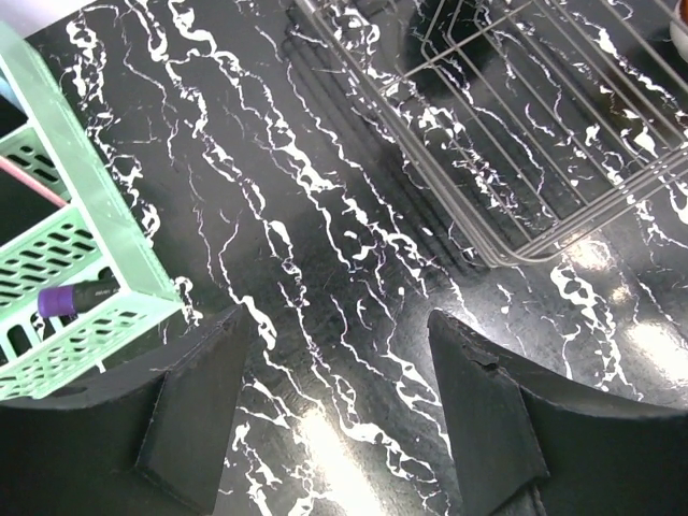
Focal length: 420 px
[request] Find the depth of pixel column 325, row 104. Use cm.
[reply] 41.2 cm.
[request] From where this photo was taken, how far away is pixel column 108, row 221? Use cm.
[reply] 33.3 cm.
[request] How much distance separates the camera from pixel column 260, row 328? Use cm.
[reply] 36.8 cm.
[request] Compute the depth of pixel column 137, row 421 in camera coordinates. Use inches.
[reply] 2.7 in.
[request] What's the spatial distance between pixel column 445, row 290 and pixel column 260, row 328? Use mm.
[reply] 165 mm.
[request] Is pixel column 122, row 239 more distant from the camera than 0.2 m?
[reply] Yep.
